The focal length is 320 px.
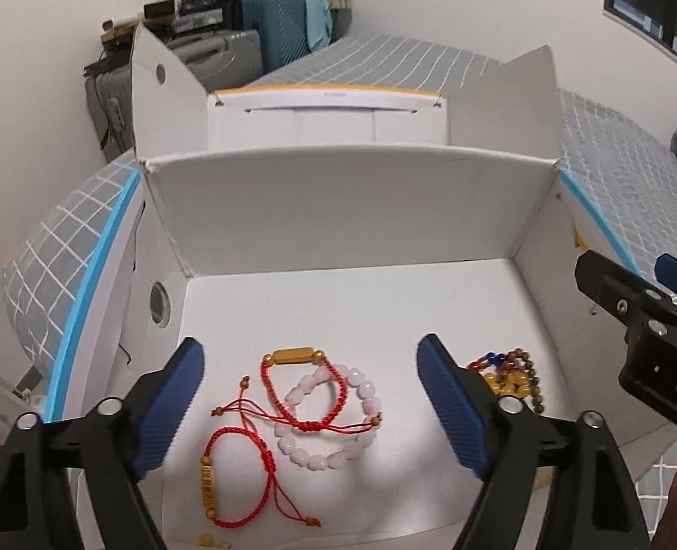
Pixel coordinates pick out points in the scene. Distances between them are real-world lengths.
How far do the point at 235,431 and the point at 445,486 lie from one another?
147 mm

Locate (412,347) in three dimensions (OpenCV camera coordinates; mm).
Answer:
(58, 56, 244)

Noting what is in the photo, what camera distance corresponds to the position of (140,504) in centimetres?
4.1

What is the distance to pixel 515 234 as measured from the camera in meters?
0.283

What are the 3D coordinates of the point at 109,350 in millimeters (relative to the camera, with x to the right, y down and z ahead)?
(-113, 40, 128)

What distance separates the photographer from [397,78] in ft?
2.460

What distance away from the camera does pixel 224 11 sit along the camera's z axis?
0.657 m

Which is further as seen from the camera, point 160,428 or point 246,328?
point 246,328

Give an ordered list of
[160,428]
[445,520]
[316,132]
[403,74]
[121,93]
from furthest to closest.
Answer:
[403,74], [121,93], [316,132], [445,520], [160,428]

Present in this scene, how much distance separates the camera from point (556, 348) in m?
0.243

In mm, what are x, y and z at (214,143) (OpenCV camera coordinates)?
(-163, -177, 384)

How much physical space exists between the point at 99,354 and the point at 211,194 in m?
0.133

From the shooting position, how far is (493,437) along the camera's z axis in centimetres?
6.6

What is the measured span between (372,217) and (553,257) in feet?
0.565

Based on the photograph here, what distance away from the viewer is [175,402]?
0.268 feet

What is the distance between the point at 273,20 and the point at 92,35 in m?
0.518

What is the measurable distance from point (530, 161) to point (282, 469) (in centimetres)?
29.2

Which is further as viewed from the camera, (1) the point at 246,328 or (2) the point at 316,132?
(2) the point at 316,132

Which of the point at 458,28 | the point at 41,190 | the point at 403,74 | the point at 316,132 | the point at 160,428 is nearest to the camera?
the point at 160,428

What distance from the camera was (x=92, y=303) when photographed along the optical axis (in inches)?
4.67

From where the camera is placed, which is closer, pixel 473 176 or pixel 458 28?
pixel 473 176

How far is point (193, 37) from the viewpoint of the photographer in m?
0.594

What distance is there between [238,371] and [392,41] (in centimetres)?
118.7
